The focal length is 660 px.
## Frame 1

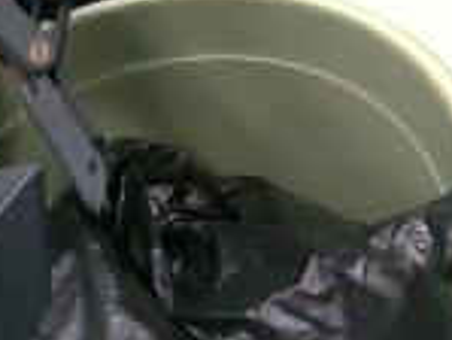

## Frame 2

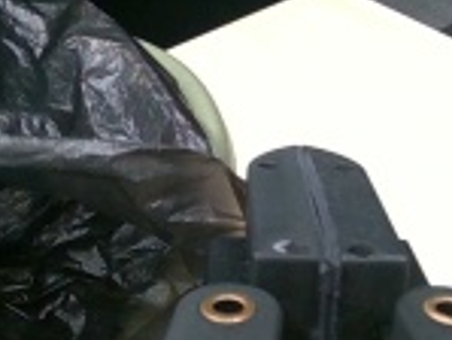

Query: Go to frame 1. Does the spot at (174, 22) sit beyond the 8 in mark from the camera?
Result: Yes
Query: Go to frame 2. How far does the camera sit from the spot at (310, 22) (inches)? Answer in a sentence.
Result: The distance between the camera and the spot at (310, 22) comes out to 24.9 in.
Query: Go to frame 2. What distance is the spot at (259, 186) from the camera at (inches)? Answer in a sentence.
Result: The z-distance from the camera to the spot at (259, 186) is 4.1 in.
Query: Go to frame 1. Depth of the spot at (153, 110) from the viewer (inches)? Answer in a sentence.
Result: From the lens, the spot at (153, 110) is about 11.8 in away.
